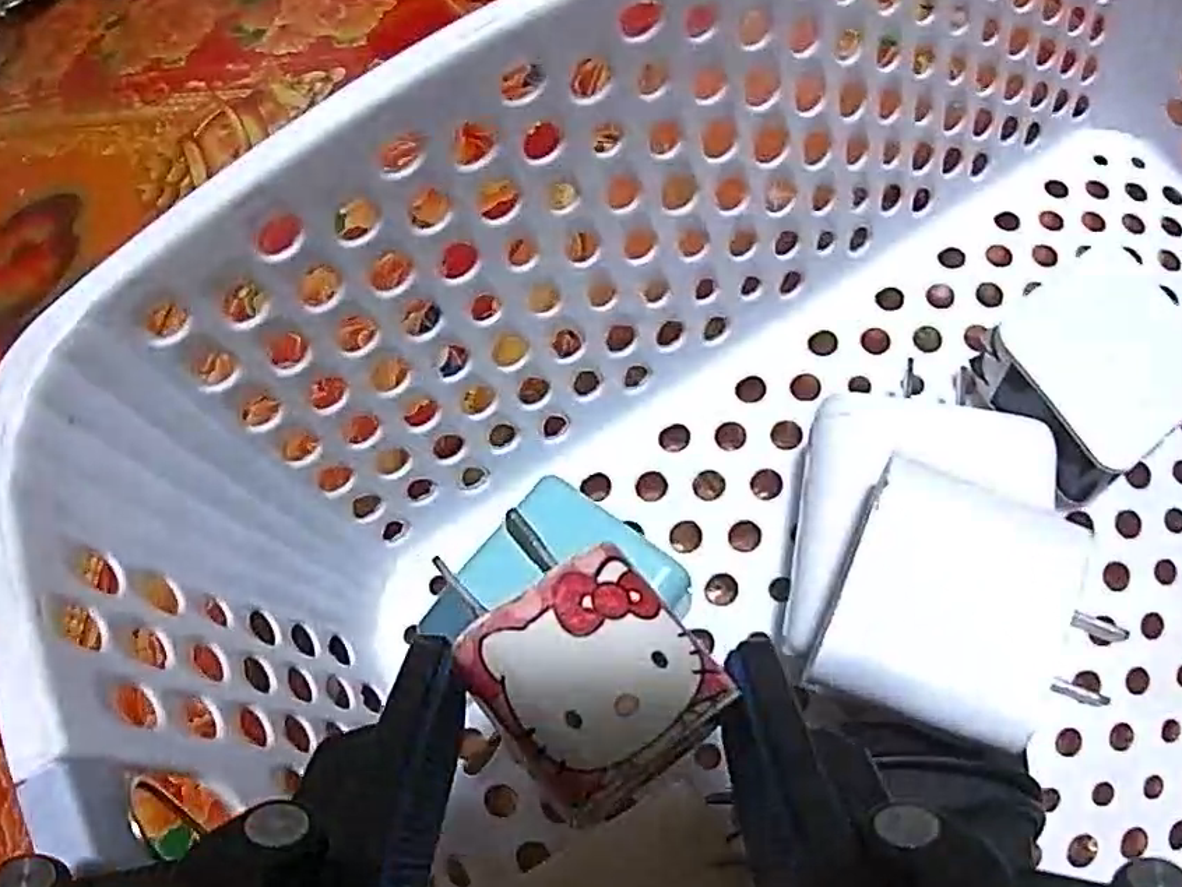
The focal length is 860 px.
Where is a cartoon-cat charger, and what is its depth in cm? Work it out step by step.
Location: (591, 697)
Opposite edges: (492, 715), (651, 586)
Size in the image = √((651 − 492)² + (715 − 586)²) = 205 px
True size ≈ 2.7 cm
Depth = focal length × true size ÷ size in the image = 860 × 2.7 ÷ 205 = 11.3 cm
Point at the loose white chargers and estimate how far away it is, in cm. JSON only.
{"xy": [935, 592], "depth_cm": 13.4}
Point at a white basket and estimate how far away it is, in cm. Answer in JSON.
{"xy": [336, 148], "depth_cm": 12.2}
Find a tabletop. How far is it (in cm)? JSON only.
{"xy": [56, 119], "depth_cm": 35.4}
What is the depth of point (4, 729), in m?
0.087
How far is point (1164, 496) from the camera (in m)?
0.180
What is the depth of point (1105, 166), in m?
0.220
